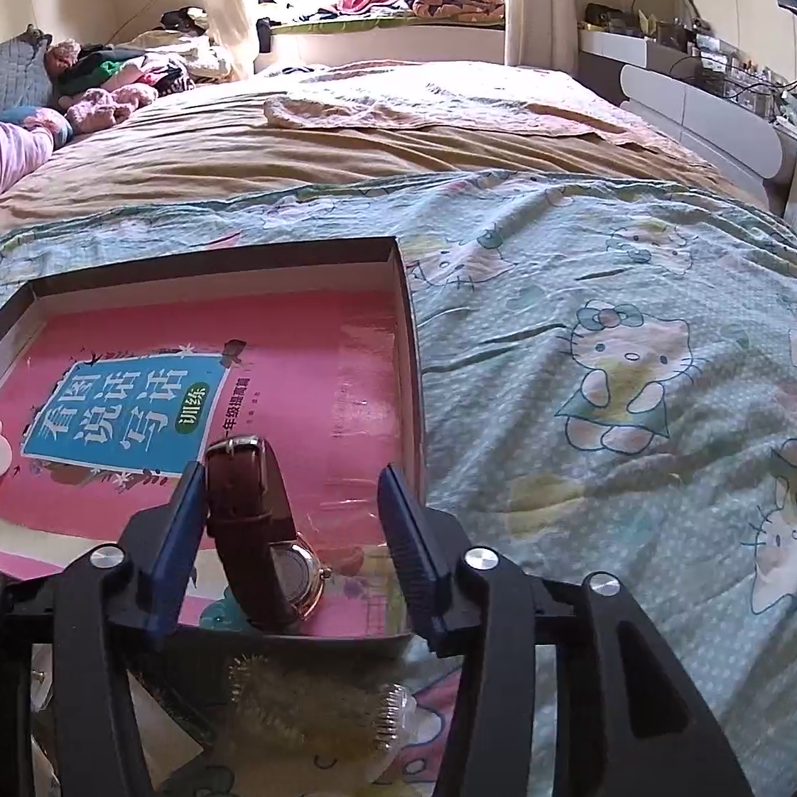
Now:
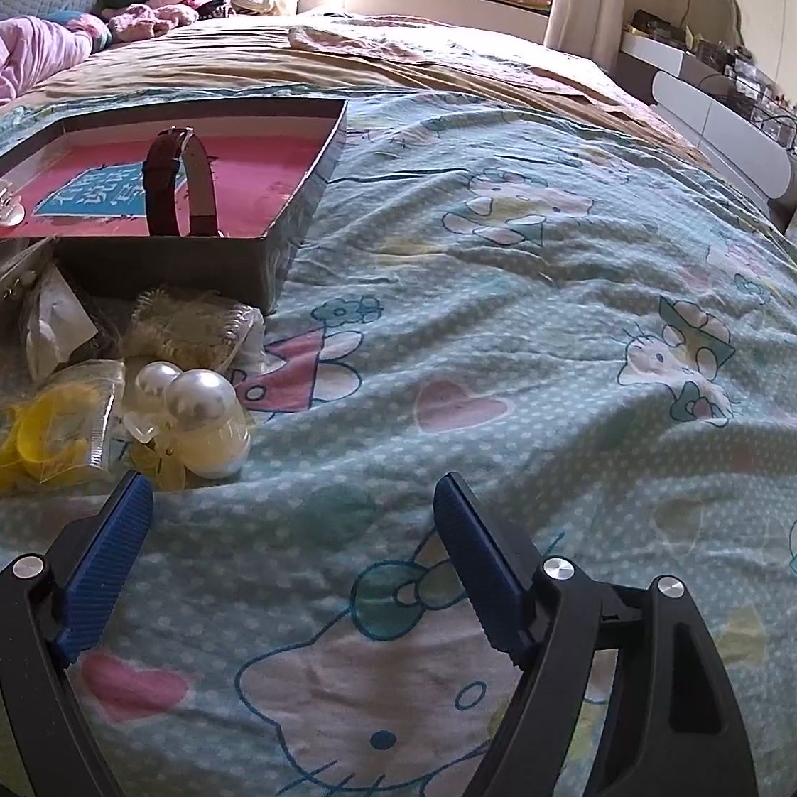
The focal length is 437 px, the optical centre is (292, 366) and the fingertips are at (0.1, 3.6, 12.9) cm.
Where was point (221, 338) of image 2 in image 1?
[374, 740]
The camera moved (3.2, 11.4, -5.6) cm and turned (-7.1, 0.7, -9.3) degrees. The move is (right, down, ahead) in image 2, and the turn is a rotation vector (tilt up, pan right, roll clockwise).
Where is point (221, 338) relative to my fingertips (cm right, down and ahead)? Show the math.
Same point in image 1: (374, 740)
Lens distortion: too large to triangulate
Estimated depth ≈ 16.4 cm
Right of the camera = (x - centre x) * depth / focal length = (221 - 292) * 16.4 / 437 = -2.7 cm
Down from the camera = (y - centre y) * depth / focal length = (338 - 366) * 16.4 / 437 = -1.1 cm
Offset = (right, down, depth) - fingertips = (-2.7, -1.1, 16.4) - (0.1, 3.6, 12.9) = (-2.8, -4.7, 3.5) cm
Between the fingers? no
